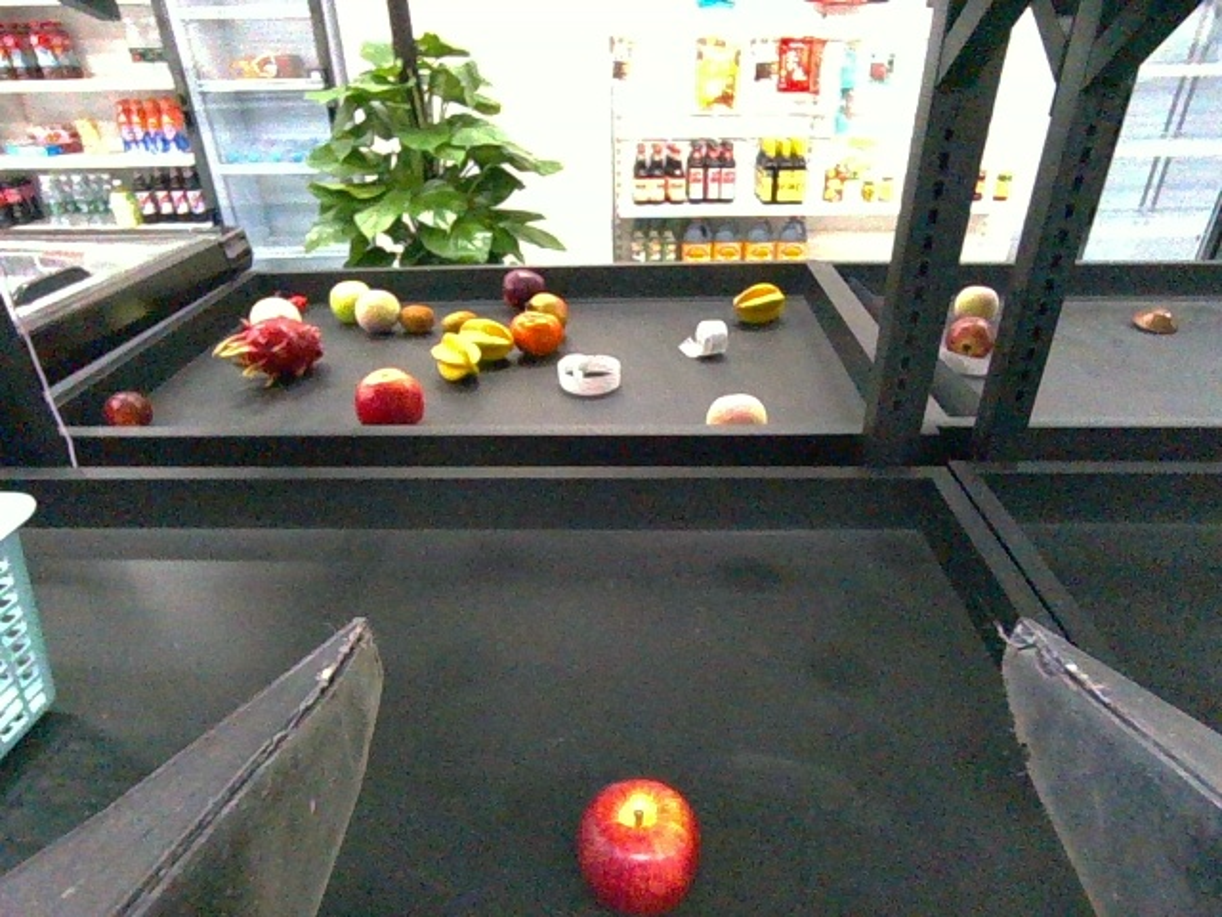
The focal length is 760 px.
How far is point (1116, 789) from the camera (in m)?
0.08
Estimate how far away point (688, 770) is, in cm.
57.8
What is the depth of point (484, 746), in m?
0.60
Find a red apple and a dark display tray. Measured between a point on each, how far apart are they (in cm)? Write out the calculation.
Red apple: at (638, 841), depth ~ 46.0 cm
Dark display tray: at (753, 639), depth ~ 70.0 cm
Difference across the image ~ 13.3 cm
Depth difference = 70.0 - 46.0 = 24.0 cm
Straight-line distance = sqrt(difference across the image**2 + depth difference**2) = sqrt(13.3**2 + 24.0**2) = 27.4 cm
